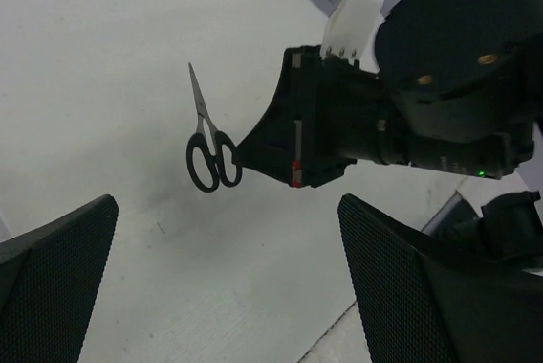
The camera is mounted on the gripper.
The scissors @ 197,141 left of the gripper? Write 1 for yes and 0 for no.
1

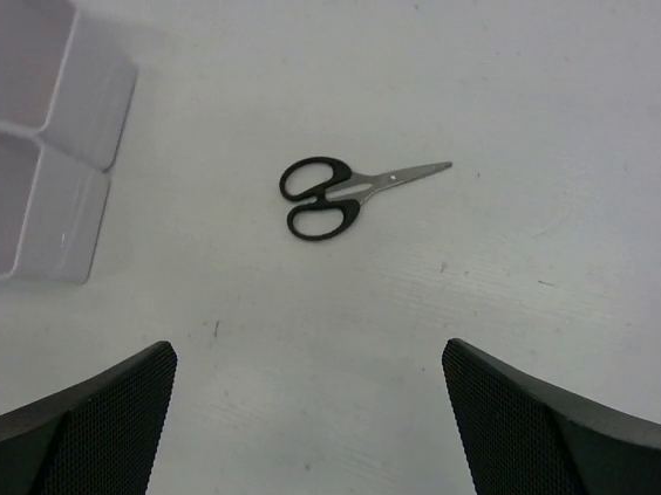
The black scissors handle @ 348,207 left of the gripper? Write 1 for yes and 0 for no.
0

